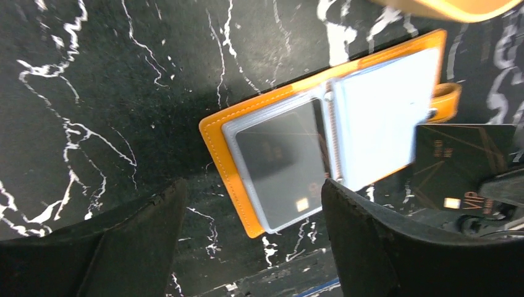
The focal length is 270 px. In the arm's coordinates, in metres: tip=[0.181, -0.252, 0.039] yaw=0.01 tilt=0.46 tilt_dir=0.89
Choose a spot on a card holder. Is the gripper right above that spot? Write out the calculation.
Card holder: at (278, 145)
Where the gripper would land: (245, 167)
Gap right in the picture ≈ 0.021 m
Gap up in the picture ≈ 0.012 m
Picture right, in the arm's axes = (cos(yaw), sin(yaw)) = (cos(0.01), sin(0.01)) = (1.000, 0.010)
Picture up, in the arm's axes = (-sin(yaw), cos(yaw)) = (-0.010, 1.000)
Move = gap right × picture right + gap up × picture up = 0.021 × (1.000, 0.010) + 0.012 × (-0.010, 1.000) = (0.021, 0.012) m
Goal = tip + move = (0.181, -0.252) + (0.021, 0.012) = (0.202, -0.240) m
Length of the move = √(0.021² + 0.012²) = 0.024 m
Lined up (within 0.02 m)? 0.024 ≥ 0.02, so no
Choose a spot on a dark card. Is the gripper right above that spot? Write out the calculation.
Dark card: at (461, 151)
Where the gripper would land: (245, 167)
Gap right in the picture ≈ 0.147 m
Gap up in the picture ≈ 0.000 m
Picture right, in the arm's axes = (cos(yaw), sin(yaw)) = (cos(0.01), sin(0.01)) = (1.000, 0.010)
Picture up, in the arm's axes = (-sin(yaw), cos(yaw)) = (-0.010, 1.000)
Move = gap right × picture right + gap up × picture up = 0.147 × (1.000, 0.010) + 0.000 × (-0.010, 1.000) = (0.147, 0.001) m
Goal = tip + move = (0.181, -0.252) + (0.147, 0.001) = (0.328, -0.251) m
Length of the move = √(0.147² + 0.001²) = 0.147 m
Lined up (within 0.02 m)? 0.147 ≥ 0.02, so no
